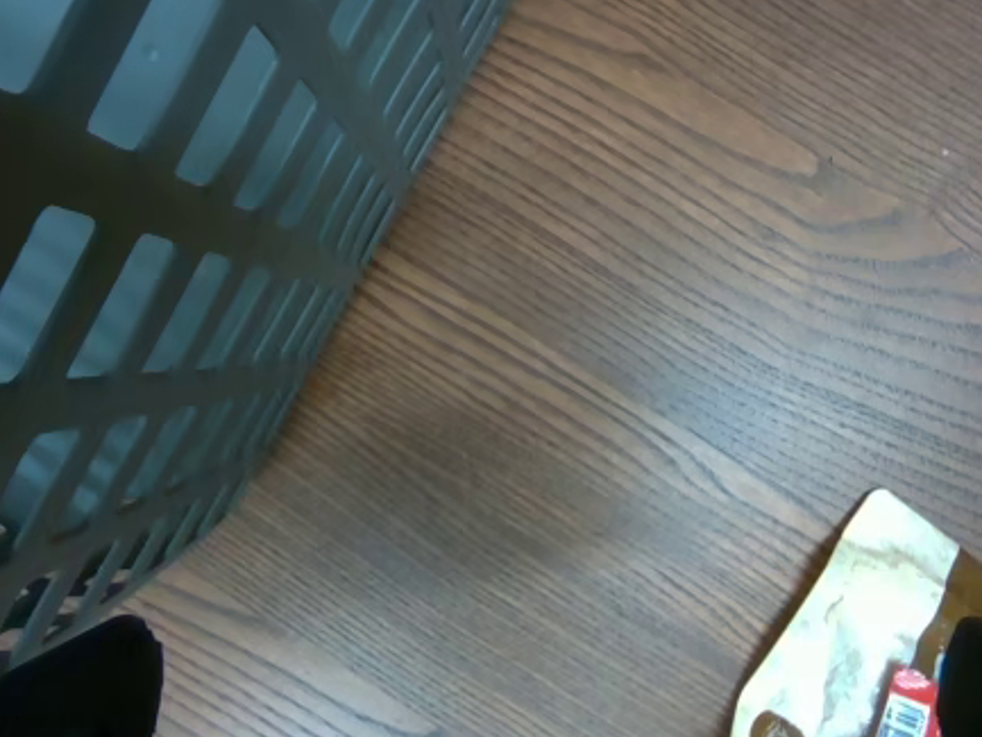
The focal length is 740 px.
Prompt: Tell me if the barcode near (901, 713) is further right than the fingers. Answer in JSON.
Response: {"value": true}

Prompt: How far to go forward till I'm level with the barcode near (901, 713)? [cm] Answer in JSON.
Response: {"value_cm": 13.0}

